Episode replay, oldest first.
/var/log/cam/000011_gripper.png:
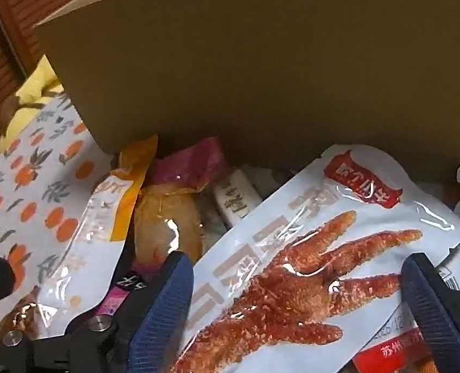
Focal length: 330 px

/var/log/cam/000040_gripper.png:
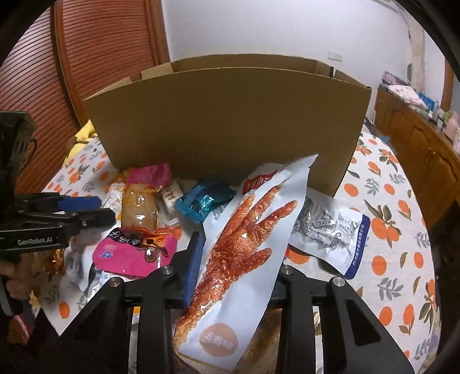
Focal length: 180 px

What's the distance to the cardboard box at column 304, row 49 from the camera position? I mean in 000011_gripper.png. About 12.8 centimeters from the camera.
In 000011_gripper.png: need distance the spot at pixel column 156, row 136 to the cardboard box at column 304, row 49 Around 11.5 centimeters, point to point.
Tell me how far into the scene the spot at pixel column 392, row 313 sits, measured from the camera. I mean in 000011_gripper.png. The spot at pixel column 392, row 313 sits about 9.1 centimeters away.
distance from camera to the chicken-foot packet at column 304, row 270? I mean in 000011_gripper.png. The chicken-foot packet at column 304, row 270 sits about 10.7 centimeters away.
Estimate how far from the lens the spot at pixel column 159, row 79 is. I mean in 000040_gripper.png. It's roughly 11.5 centimeters from the lens.
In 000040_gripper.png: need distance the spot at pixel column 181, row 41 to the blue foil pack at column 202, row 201 The distance is about 226.9 centimeters.
